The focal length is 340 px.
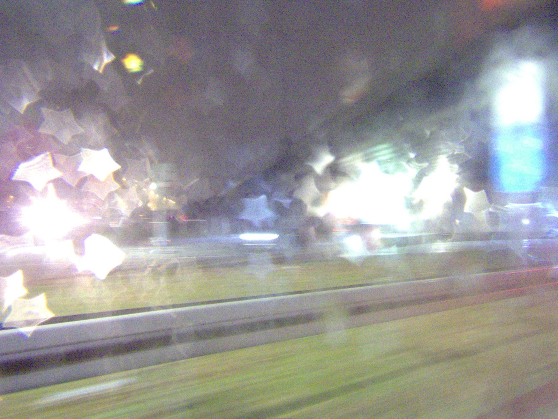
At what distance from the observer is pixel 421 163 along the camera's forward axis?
25497mm

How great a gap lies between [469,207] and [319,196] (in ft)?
56.1

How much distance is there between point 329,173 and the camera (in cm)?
2744

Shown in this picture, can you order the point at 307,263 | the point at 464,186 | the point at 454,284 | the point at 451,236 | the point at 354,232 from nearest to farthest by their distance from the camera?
the point at 454,284
the point at 307,263
the point at 451,236
the point at 354,232
the point at 464,186

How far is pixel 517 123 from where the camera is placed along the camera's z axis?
4.95m

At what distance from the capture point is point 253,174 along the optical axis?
48308mm

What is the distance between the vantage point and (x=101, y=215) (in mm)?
67977

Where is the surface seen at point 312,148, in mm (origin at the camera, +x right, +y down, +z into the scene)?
(2708, -4718, 27461)

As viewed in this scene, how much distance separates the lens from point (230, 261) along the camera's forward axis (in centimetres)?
828

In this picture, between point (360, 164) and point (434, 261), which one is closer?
point (434, 261)

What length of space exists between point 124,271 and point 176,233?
16.7m

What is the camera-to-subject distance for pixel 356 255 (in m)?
10.1

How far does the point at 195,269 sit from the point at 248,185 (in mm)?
52006

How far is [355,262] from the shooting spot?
918cm

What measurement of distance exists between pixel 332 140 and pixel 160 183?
43.5ft

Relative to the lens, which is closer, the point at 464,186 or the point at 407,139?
the point at 407,139

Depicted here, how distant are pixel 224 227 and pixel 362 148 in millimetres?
11272

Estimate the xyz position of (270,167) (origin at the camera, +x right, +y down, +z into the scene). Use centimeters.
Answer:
(-96, -447, 3792)

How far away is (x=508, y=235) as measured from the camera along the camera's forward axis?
13538 mm

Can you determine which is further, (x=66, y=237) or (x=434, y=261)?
(x=66, y=237)

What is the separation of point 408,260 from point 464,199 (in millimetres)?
28236

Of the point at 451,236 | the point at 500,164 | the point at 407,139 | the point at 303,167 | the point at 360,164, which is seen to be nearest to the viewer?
the point at 500,164

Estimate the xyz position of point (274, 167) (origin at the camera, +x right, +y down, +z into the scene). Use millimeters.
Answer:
(-484, -4465, 38021)
